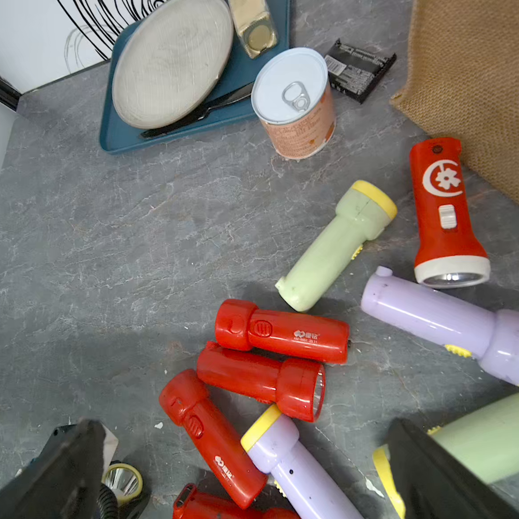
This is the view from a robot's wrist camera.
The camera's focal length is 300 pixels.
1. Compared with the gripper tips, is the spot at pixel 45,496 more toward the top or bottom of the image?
The spot at pixel 45,496 is closer to the bottom edge than the gripper tips.
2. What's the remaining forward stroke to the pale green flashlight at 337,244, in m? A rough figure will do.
The remaining forward travel before the fingers are even with the pale green flashlight at 337,244 is 0.18 m.
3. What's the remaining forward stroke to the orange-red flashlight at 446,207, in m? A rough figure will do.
The remaining forward travel before the fingers are even with the orange-red flashlight at 446,207 is 0.16 m.
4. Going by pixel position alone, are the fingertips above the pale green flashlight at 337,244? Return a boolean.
False.
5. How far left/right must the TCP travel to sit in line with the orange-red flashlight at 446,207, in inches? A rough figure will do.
With respect to the gripper tips, the lateral displacement of the orange-red flashlight at 446,207 is 6 in to the right.
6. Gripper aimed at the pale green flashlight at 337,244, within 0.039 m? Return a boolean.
False
